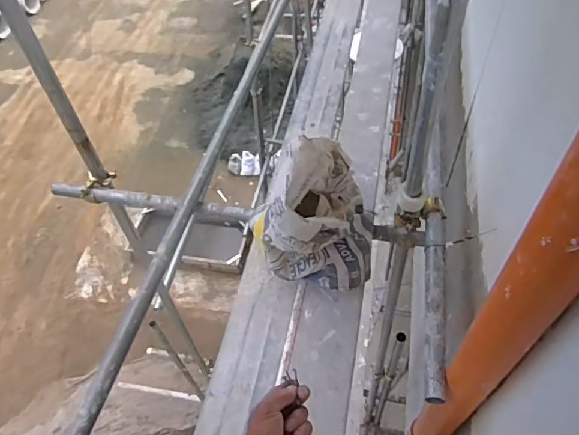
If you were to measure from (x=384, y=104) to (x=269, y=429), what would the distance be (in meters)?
1.297

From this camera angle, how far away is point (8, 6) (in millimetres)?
1136

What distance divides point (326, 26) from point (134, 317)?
4.367 feet

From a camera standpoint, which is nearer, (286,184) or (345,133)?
(286,184)

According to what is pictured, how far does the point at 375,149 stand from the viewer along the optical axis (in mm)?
1429

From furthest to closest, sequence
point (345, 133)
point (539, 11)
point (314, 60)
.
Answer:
point (314, 60) > point (345, 133) > point (539, 11)

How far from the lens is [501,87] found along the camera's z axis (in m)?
1.477

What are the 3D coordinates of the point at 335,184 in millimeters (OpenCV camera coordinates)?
(114, -82, 1140)

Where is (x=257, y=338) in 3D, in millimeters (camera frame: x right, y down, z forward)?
(-75, 288, 1106)

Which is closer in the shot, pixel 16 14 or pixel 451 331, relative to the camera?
pixel 16 14

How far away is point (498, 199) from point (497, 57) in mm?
492

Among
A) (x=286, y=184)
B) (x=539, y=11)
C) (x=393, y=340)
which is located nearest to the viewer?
(x=286, y=184)

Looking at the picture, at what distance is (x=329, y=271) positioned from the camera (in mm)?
1099

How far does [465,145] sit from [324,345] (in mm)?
1133

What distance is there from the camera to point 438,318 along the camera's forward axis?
1139 mm

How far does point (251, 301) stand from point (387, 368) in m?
1.427

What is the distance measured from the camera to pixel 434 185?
1.444m

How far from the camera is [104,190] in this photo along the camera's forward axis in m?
1.530

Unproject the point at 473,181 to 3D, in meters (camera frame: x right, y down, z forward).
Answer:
(0.629, -0.124, 1.539)

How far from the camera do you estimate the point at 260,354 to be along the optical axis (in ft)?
3.548

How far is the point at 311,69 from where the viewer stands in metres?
1.751

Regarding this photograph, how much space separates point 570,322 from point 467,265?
0.785m
